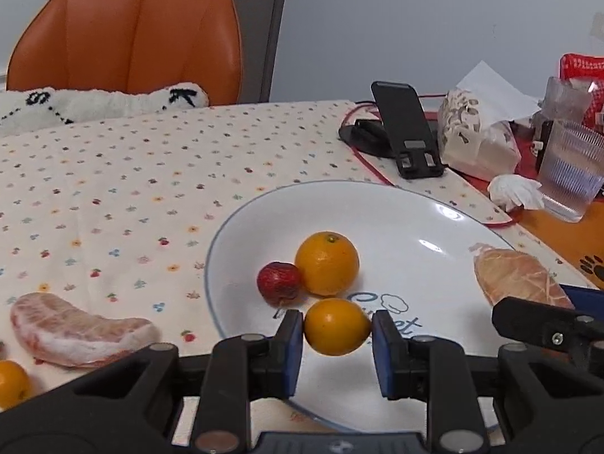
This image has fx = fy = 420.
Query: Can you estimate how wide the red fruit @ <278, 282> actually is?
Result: Roughly 1.0 in.
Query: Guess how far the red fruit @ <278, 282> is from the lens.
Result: Roughly 9.0 in.
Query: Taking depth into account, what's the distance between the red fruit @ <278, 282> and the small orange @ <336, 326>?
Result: Roughly 3.4 in.
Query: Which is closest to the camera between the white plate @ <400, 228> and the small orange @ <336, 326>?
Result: The small orange.
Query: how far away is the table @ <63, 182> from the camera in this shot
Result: Roughly 12.1 in.
